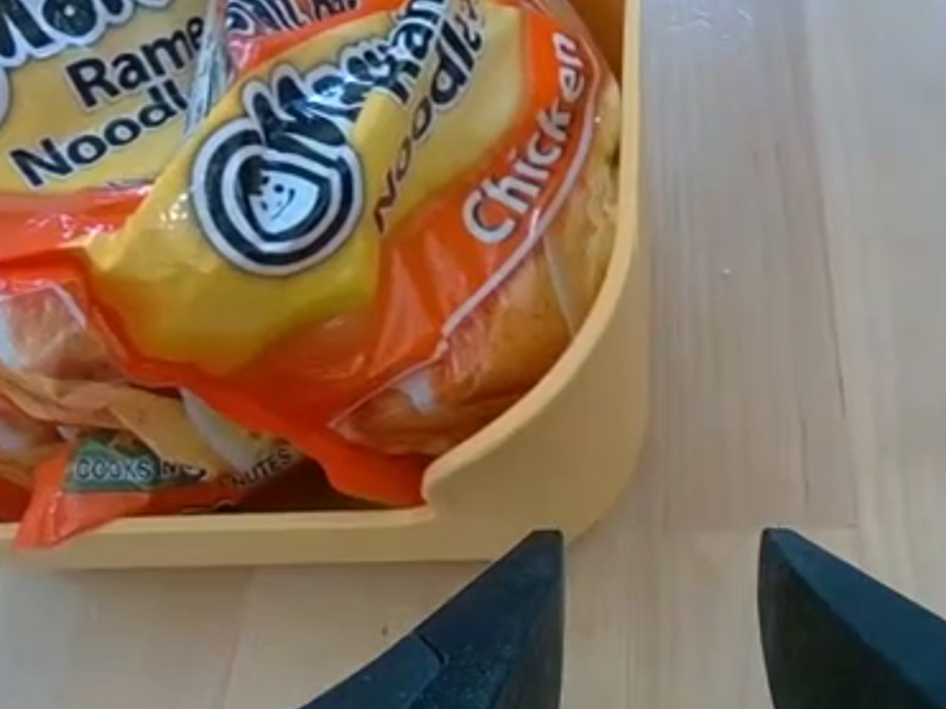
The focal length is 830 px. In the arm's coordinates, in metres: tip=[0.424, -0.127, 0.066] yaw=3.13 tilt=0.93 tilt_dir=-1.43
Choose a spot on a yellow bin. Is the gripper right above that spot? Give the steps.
Yellow bin: pixel (536, 473)
Where the gripper would land: (697, 683)
Offset right in the picture ~ -0.021 m
Offset up in the picture ~ 0.024 m
Picture right, in the arm's axes = (cos(yaw), sin(yaw)) = (cos(3.13), sin(3.13)) = (-1.000, 0.012)
Picture up, in the arm's axes = (-sin(yaw), cos(yaw)) = (-0.012, -1.000)
Move = offset right * picture right + offset up * picture up = -0.021 * (-1.000, 0.012) + 0.024 * (-0.012, -1.000) = (0.021, -0.024) m
New position = tip + move = (0.424, -0.127) + (0.021, -0.024) = (0.445, -0.151) m
Length of the move = sqrt(0.021**2 + (-0.024)**2) = 0.032 m
Lined up (within 0.02 m)? 0.032 >= 0.02, so no
